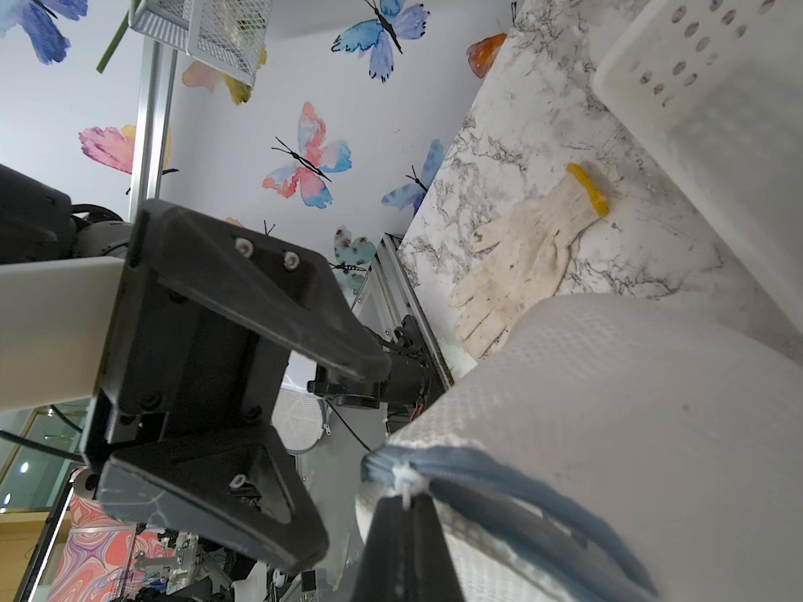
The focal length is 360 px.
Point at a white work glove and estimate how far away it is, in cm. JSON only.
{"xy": [523, 259], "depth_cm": 36.7}
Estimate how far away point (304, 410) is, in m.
0.752
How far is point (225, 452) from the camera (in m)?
0.143
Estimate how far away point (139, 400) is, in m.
0.117
